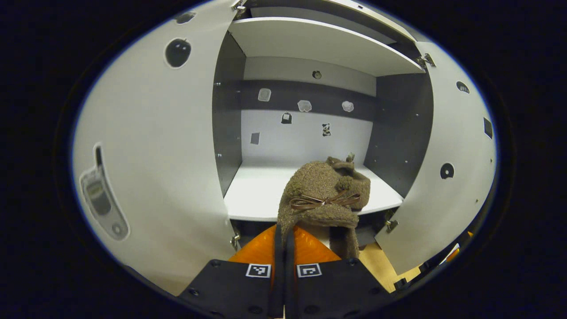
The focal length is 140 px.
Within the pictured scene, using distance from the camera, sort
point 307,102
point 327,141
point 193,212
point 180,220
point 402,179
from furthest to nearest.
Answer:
point 327,141 → point 307,102 → point 402,179 → point 193,212 → point 180,220

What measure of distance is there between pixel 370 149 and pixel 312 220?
548 millimetres

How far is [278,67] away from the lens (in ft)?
1.248

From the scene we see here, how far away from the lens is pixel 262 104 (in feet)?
1.443

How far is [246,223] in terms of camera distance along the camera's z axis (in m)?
0.433

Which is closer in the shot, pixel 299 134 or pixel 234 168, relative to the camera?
pixel 234 168

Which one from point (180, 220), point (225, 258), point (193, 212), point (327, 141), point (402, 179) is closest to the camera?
point (180, 220)

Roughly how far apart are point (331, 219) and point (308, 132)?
1.422 ft

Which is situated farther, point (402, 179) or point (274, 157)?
point (274, 157)

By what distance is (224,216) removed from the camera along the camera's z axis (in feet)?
0.792

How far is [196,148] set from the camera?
0.492ft

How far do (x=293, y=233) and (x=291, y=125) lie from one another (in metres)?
0.438

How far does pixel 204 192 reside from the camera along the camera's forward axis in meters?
0.175

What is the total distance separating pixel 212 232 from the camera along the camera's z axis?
184 mm

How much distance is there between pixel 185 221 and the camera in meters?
0.122

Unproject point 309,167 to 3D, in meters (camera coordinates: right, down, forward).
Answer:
(0.036, 0.008, 0.189)

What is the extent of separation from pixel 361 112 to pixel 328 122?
0.155 m

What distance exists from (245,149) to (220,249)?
393 mm

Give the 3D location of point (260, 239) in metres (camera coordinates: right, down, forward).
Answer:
(-0.018, 0.069, 0.094)

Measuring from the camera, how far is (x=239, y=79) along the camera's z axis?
34.7 centimetres

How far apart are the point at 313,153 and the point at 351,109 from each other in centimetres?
25.2

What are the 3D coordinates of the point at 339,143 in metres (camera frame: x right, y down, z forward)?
(0.223, -0.083, 0.528)

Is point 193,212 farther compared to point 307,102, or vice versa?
point 307,102
